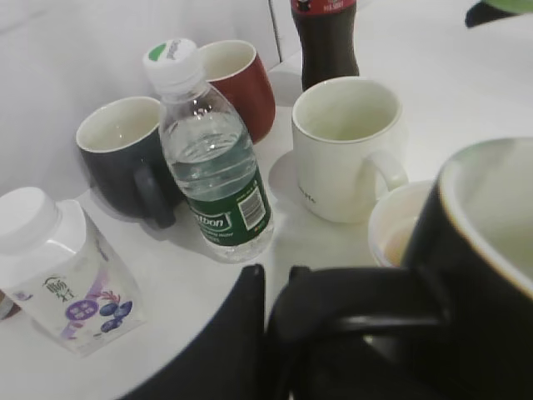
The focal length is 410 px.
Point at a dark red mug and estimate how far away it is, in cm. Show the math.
Pixel: (242, 83)
Opposite edges: (220, 41), (266, 134)
Span in pixels = sqrt((266 - 220)**2 + (134 - 41)**2) = 104 px
Physical span ~ 10.6 cm
Distance = focal length * physical span / span in pixels = 410 * 10.6 / 104 = 41.8 cm
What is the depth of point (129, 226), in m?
0.384
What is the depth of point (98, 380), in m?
0.284
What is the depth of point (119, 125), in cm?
38.2
